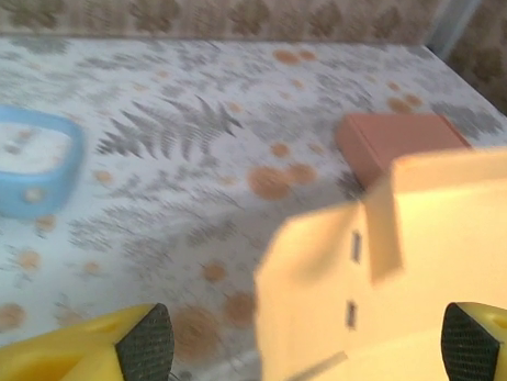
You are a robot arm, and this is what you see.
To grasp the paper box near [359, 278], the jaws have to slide right.
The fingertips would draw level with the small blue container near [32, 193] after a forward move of 190 millimetres.
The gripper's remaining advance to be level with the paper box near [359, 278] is 116 millimetres.
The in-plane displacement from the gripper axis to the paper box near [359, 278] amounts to 30 millimetres right and 87 millimetres down.
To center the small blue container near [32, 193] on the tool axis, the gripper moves 192 millimetres left and 76 millimetres down.
